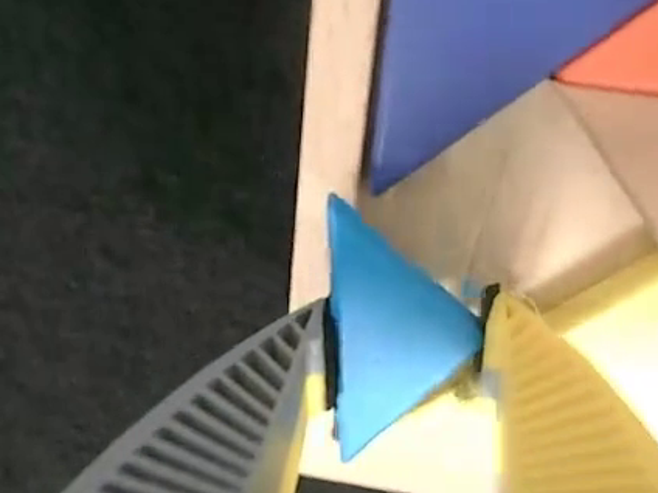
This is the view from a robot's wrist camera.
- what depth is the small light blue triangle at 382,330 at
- 0.110m
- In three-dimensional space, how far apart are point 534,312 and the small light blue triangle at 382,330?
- 0.029m
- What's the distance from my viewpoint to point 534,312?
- 0.121m
